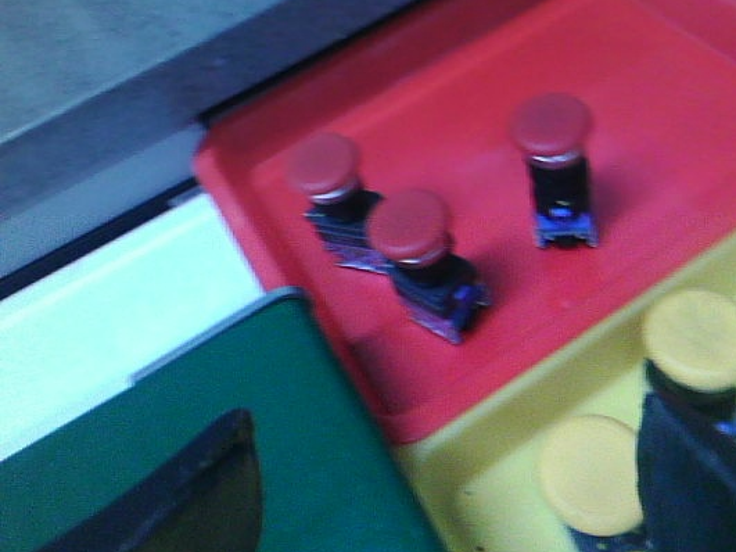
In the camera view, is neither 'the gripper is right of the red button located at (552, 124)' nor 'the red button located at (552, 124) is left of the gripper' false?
no
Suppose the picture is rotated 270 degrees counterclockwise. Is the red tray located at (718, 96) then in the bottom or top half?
bottom
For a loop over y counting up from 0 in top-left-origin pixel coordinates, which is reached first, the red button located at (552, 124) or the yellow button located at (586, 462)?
the red button
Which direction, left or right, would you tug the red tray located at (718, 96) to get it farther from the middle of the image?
right
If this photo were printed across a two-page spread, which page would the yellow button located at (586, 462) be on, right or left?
right
